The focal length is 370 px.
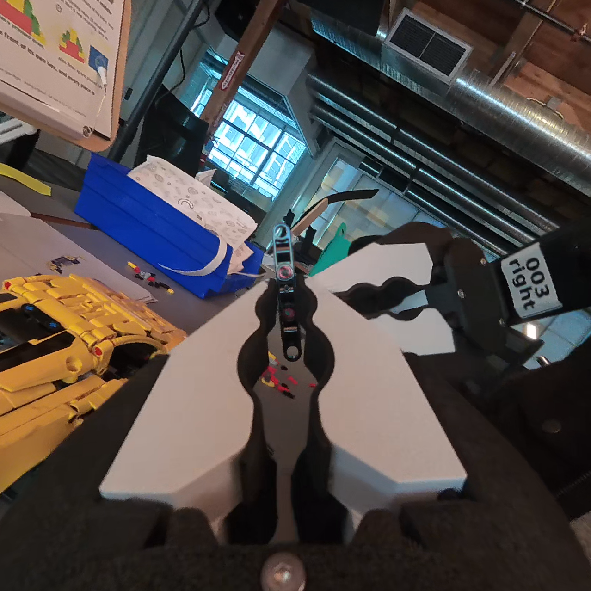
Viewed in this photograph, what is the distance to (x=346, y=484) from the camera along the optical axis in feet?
0.22

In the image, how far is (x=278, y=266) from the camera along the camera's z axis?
0.15m

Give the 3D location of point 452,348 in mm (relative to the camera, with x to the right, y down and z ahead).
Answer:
(84, 30, 200)

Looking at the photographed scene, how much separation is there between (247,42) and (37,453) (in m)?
5.12

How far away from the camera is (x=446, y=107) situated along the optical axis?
365.2cm

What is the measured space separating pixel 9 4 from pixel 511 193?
573.8 centimetres

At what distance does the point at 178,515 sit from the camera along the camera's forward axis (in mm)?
58

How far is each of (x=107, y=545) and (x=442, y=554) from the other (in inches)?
1.98

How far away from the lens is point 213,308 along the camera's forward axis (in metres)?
0.60

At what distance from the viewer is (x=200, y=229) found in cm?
58.4

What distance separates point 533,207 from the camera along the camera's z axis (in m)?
4.99

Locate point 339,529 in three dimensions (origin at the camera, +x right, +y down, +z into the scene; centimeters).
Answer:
(3.1, 16.4, 25.1)

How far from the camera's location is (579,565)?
0.05 m

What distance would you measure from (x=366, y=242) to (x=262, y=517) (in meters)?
0.20

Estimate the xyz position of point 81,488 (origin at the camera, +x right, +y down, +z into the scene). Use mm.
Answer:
(-37, 33, 62)

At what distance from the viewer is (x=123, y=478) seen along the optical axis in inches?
2.51

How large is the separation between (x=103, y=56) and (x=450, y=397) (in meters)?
0.59
